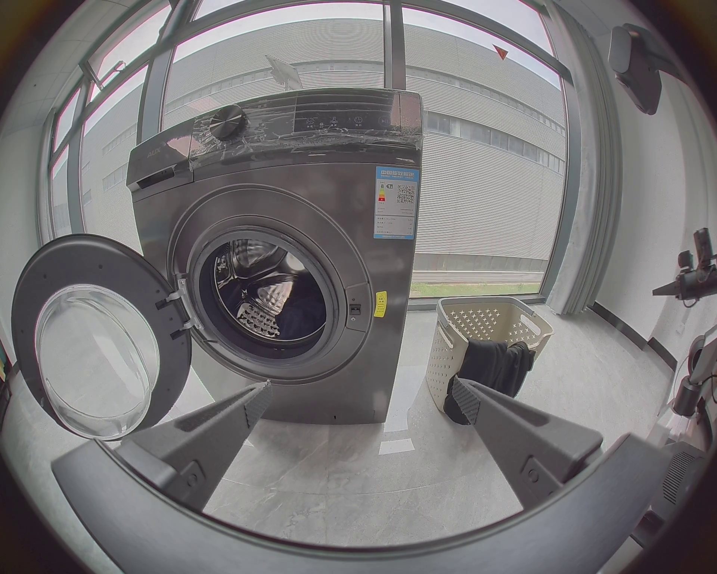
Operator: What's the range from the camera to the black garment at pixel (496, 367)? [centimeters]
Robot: Roughly 41.2 cm
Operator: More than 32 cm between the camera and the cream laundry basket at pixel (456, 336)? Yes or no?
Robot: Yes
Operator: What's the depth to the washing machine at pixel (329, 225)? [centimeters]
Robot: Roughly 29.3 cm
